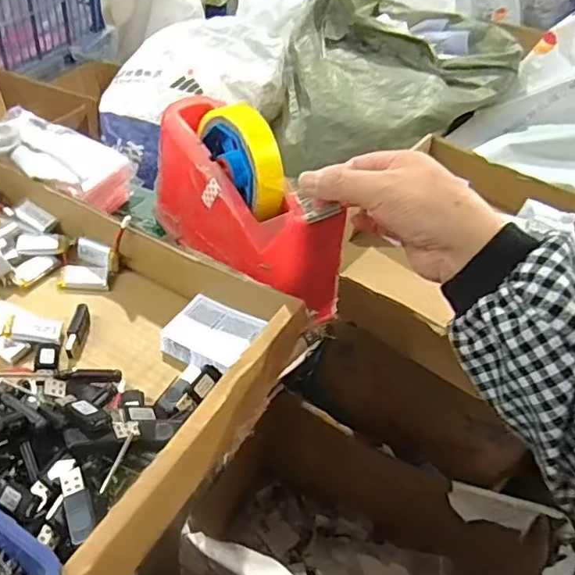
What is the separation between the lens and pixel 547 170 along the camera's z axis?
3.978 feet

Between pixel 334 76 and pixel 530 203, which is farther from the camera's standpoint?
pixel 334 76

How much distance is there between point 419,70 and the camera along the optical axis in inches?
50.16

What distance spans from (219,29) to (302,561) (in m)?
1.094

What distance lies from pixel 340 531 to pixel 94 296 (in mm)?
730

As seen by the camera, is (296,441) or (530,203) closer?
(530,203)

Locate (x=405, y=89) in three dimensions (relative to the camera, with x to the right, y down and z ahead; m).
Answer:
(0.233, -0.409, 1.238)

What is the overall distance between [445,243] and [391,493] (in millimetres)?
634

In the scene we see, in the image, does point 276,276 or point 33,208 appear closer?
point 276,276

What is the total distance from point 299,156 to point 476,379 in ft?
3.510

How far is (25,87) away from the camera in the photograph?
124.6 centimetres

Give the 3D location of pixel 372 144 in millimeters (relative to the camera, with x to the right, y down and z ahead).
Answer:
(169, -300, 1236)

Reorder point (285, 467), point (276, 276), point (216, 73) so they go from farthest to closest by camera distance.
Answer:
1. point (216, 73)
2. point (285, 467)
3. point (276, 276)

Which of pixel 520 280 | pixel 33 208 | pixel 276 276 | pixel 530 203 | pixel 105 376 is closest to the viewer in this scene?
pixel 520 280

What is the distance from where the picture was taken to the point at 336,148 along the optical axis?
1292 mm

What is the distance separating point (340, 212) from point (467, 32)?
116.5 centimetres

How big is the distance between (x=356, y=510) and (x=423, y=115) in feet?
2.612

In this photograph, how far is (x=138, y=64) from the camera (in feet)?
3.995

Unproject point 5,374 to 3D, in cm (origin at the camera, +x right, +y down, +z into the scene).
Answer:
(-19.1, 5.9, 33.8)

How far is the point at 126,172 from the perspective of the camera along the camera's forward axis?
51.2cm

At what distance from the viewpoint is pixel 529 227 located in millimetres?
800

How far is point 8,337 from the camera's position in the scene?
37.1 cm

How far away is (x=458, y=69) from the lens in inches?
50.23
